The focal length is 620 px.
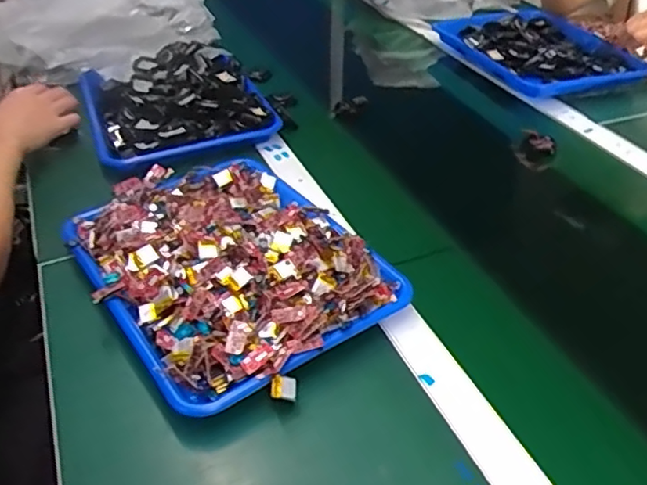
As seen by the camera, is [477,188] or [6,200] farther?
[477,188]

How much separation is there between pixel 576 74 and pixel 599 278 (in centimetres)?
50.9

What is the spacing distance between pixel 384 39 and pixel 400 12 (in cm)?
6.7

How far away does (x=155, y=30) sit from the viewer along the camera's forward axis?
103.9 centimetres

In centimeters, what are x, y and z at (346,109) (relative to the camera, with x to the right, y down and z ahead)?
(3.4, -19.7, 92.9)

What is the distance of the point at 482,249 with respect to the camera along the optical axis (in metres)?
1.39

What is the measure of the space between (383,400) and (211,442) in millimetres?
144

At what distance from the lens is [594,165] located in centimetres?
122.8

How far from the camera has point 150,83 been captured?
0.94 m

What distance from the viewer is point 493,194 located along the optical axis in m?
1.36

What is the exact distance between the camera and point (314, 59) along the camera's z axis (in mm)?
1641

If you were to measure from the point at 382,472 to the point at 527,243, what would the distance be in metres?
0.97

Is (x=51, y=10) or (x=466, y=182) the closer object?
(x=51, y=10)

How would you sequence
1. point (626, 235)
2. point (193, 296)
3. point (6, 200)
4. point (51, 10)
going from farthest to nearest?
point (626, 235), point (51, 10), point (6, 200), point (193, 296)

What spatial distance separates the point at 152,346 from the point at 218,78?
51.1 cm

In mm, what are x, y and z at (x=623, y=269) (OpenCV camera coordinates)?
(586, 53, 1221)

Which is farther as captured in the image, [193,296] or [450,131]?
[450,131]

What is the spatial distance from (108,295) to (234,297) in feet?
0.41

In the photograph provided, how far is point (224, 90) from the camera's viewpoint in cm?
91.4

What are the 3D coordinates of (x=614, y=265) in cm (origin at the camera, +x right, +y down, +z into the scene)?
(58.7, 4.7, 126.0)

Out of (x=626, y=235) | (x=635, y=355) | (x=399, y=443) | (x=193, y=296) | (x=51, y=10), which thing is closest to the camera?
(x=399, y=443)

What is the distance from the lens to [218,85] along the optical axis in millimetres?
922

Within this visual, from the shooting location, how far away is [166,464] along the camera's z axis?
493mm
